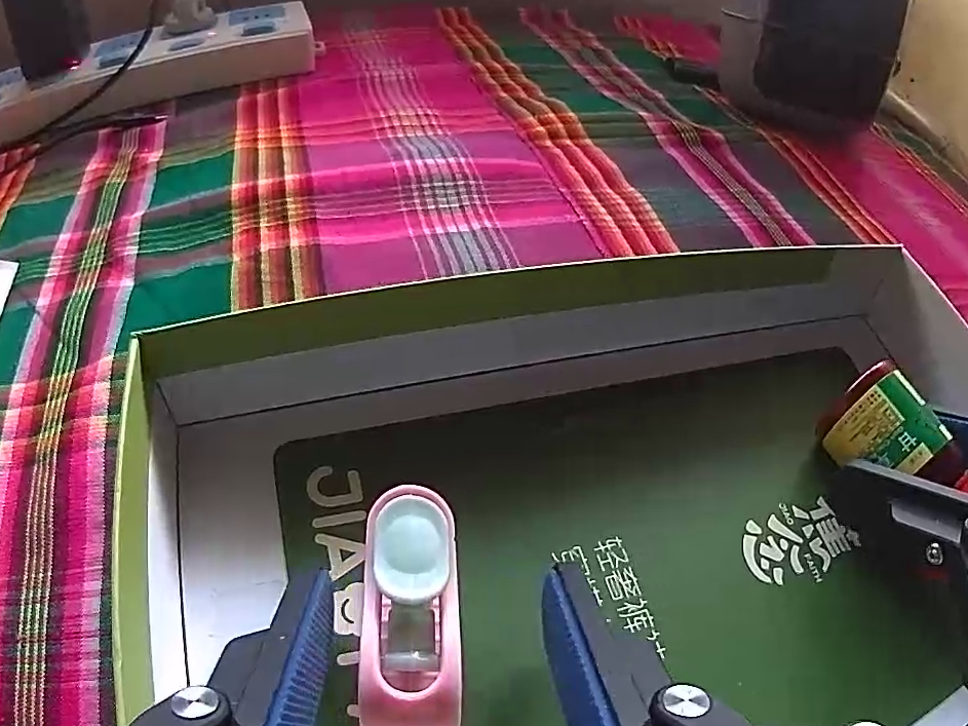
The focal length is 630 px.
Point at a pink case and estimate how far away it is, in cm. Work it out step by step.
Location: (396, 715)
Edge pixels: (362, 615), (458, 615)
Apparent span = 458 - 362 = 96 px
True span: about 1.7 cm
Depth = focal length * true span / apparent span = 630 * 1.7 / 96 = 11.2 cm
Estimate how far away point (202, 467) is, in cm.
15.1
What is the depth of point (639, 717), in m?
0.073
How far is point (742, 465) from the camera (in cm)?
15.7
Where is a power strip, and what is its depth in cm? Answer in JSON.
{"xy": [255, 42], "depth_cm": 28.4}
